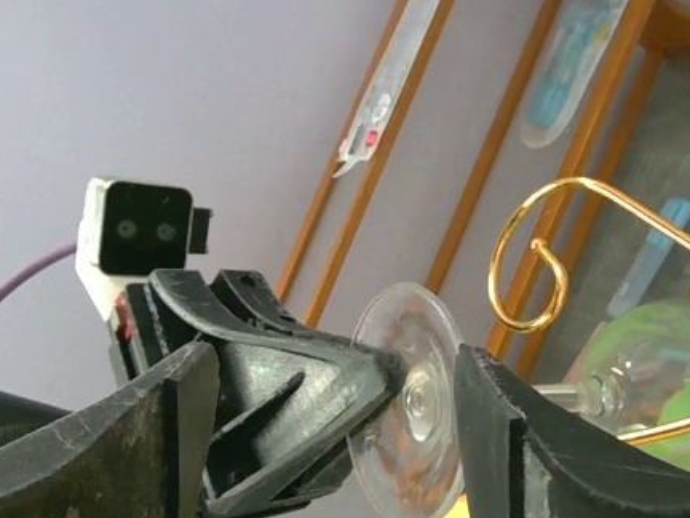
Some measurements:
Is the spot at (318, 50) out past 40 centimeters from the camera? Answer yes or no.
Yes
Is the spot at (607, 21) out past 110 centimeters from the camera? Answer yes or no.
No
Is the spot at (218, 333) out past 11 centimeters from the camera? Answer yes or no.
Yes
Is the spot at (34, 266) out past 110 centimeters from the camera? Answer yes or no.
No
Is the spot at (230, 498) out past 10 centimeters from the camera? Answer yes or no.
Yes
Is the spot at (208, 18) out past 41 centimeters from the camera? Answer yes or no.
Yes
